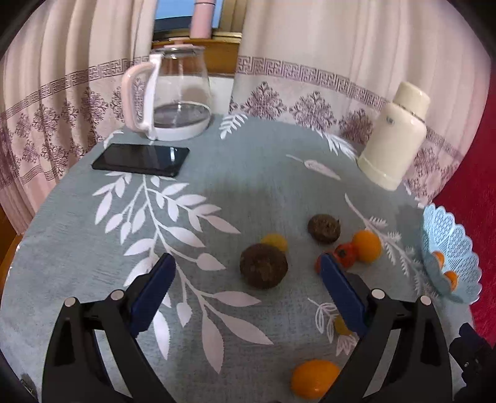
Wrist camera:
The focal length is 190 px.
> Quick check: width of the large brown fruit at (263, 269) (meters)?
Roughly 0.043 meters.
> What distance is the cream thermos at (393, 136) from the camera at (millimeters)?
Roughly 289 millimeters.
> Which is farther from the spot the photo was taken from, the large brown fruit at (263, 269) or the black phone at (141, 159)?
The black phone.
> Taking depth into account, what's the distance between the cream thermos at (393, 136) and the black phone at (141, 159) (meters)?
Roughly 0.479 meters.
